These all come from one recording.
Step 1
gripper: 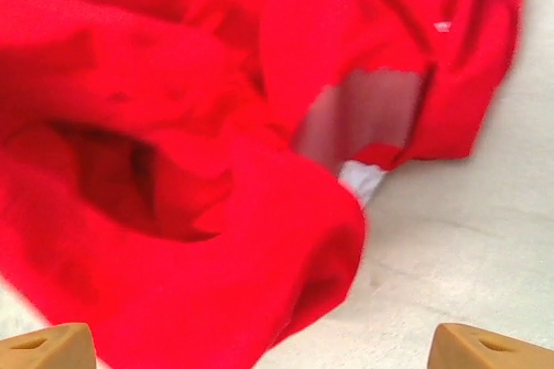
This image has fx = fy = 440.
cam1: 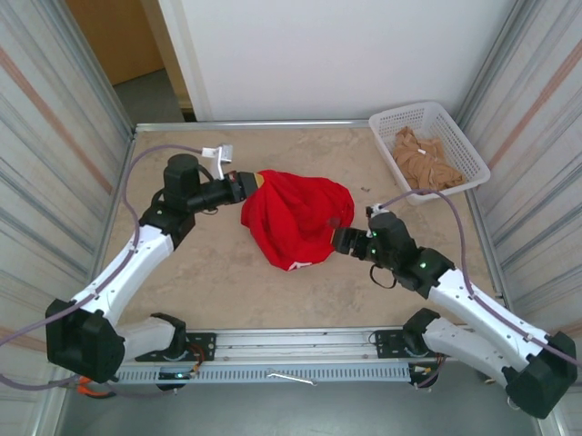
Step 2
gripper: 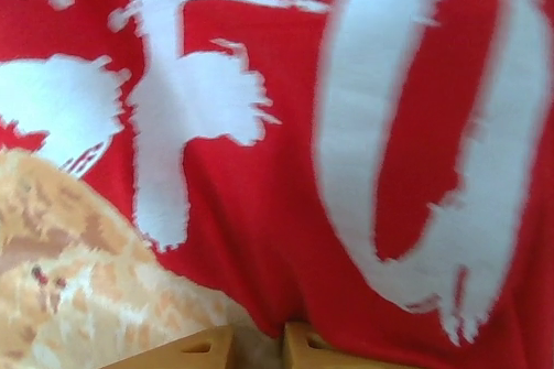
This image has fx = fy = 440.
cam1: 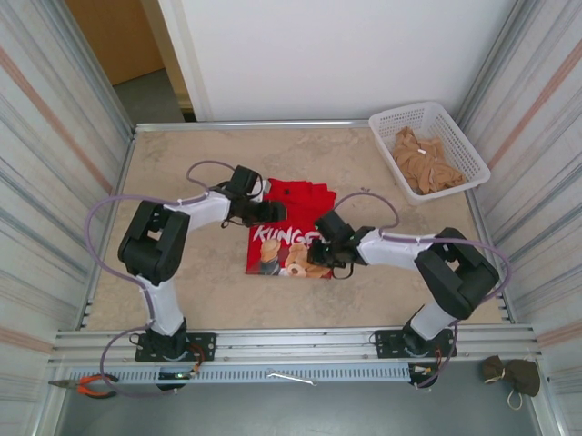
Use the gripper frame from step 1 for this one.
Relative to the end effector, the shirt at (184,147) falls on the left.
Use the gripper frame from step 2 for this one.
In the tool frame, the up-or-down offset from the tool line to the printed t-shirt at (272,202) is 36 mm up.
